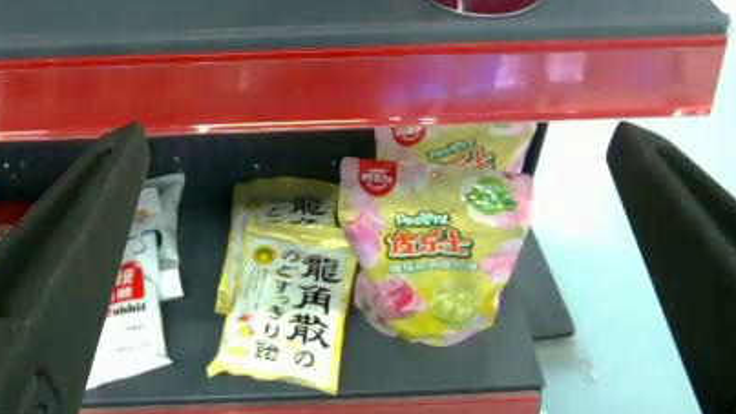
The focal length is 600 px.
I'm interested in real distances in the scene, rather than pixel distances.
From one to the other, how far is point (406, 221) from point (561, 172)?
96.3 centimetres

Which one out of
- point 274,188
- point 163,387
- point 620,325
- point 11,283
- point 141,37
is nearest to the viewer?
point 11,283

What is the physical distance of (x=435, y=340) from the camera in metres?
0.642

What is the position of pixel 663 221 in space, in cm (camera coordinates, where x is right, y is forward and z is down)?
(5.2, 11.0, 0.2)

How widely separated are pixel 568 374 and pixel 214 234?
2.464 ft

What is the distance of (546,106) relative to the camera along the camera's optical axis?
299 mm

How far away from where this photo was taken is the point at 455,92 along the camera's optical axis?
0.947ft

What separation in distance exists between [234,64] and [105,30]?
6.9 centimetres

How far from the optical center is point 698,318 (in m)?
0.101

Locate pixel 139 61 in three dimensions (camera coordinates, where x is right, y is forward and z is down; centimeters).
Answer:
(-10.5, 26.6, -6.7)

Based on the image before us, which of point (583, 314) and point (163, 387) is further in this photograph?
point (583, 314)

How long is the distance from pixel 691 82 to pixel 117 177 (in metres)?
0.290

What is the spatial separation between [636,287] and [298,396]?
90.6cm

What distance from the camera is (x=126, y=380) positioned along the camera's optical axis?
602 millimetres

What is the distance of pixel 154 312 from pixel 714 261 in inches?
24.02

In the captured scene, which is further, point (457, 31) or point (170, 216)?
point (170, 216)

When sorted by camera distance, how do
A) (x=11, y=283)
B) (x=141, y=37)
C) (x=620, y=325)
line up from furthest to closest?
1. (x=620, y=325)
2. (x=141, y=37)
3. (x=11, y=283)

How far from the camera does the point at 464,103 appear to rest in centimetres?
29.2

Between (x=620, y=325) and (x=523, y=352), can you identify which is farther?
(x=620, y=325)

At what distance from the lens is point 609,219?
1.357 meters

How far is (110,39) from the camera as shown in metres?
0.271

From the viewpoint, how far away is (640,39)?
29.2cm

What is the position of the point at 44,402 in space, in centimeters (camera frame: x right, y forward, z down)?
(-4.3, 7.9, 2.6)
